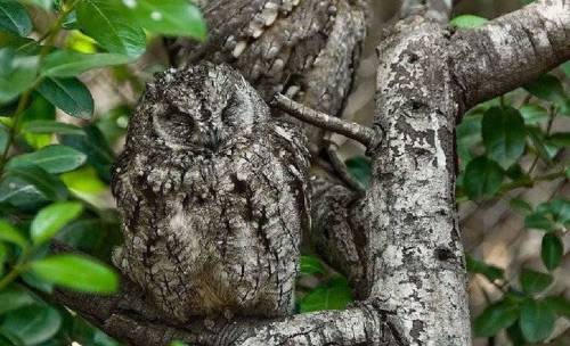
### What is the real-world size of the small twig @ (x=327, y=121) at its longest in centimeters?
7.4

### Looking at the owl @ (x=212, y=197), how wide is it in centimeters?
12.4

